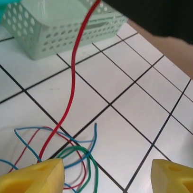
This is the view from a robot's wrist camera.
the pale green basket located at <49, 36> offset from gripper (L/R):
3.4 in left
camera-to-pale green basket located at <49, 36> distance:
11.1 in
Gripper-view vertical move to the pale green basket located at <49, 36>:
Up
